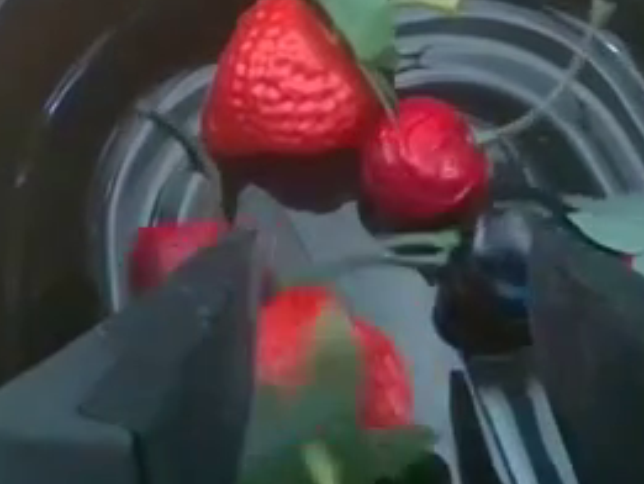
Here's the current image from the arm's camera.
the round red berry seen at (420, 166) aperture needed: 0.022 m.
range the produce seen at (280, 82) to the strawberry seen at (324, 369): 0.050 m.
